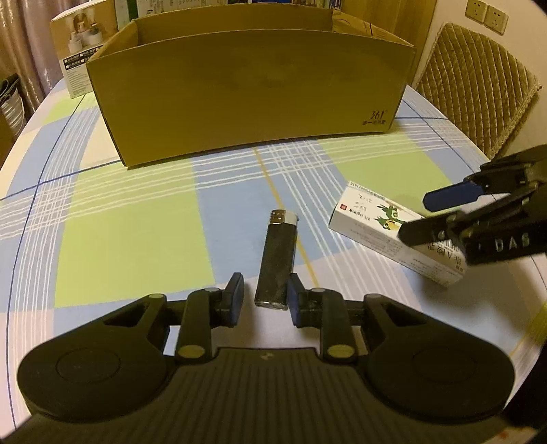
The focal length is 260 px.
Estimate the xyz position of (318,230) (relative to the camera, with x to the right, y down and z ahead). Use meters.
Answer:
(0.043, 0.012, 0.213)

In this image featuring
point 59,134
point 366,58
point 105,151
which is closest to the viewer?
point 366,58

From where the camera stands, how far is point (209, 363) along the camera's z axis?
0.056 m

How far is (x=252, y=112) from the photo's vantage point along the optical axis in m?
0.240

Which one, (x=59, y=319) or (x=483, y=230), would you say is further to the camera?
(x=59, y=319)

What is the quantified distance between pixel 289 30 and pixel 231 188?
0.508 ft

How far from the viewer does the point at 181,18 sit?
284 millimetres

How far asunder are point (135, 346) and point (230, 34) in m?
0.213

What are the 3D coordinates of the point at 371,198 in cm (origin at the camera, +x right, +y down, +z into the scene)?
(8.8, -1.6, 20.4)

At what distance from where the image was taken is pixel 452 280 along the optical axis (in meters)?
0.169

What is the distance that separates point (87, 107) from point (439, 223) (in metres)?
0.512

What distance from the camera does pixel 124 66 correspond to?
0.160 metres

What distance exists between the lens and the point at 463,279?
184mm

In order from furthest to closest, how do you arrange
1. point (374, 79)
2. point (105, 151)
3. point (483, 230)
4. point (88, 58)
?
1. point (88, 58)
2. point (105, 151)
3. point (374, 79)
4. point (483, 230)

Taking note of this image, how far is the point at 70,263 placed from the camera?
179 millimetres

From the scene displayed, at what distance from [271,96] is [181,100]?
0.281ft

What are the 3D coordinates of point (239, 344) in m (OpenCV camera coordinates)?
(-0.018, 0.085, 0.154)

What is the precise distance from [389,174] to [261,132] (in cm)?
15.0

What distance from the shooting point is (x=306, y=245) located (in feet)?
0.669

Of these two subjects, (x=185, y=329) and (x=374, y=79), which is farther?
(x=374, y=79)

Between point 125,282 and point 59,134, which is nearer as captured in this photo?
point 125,282

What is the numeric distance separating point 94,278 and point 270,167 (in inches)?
7.82

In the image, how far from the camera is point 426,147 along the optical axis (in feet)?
0.997
